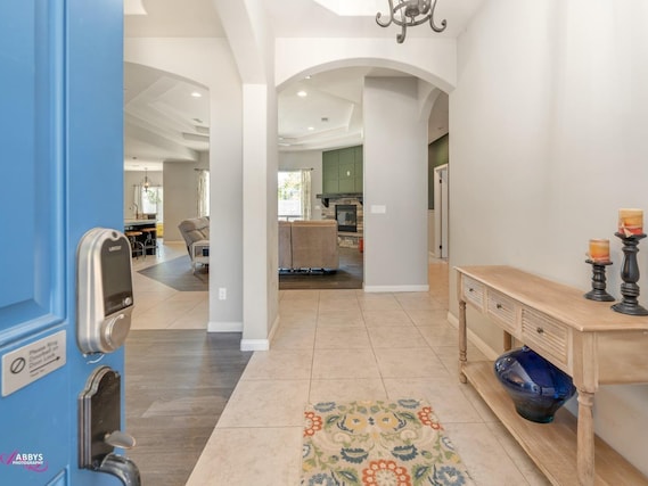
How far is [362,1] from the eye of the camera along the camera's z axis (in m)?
2.75

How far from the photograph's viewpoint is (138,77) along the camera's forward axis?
4.75 meters

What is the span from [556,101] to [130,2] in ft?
10.5

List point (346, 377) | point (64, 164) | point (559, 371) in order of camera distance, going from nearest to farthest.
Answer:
point (64, 164) < point (559, 371) < point (346, 377)

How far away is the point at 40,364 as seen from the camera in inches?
15.8

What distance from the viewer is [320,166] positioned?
35.7 ft

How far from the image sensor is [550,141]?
1.85m

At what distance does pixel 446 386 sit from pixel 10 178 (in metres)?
2.38

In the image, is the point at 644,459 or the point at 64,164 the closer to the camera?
the point at 64,164

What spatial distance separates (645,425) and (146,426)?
2356 mm

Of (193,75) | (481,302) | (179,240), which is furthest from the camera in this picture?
(179,240)

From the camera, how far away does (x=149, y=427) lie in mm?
1868

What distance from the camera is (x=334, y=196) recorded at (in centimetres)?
1010

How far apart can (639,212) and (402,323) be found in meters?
2.44

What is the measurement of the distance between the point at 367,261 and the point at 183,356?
8.95ft

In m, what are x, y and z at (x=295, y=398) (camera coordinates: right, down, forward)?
(-0.17, 0.97, 2.09)

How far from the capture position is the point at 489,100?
2.55 meters

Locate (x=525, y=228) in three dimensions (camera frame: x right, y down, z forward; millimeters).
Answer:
(1306, -95, 2106)

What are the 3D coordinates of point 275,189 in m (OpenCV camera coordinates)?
(-0.48, -0.53, 3.36)

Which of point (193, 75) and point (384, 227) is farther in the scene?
point (384, 227)

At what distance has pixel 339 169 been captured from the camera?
10.2m

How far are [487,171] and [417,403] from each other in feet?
5.93

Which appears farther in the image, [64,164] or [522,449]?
[522,449]
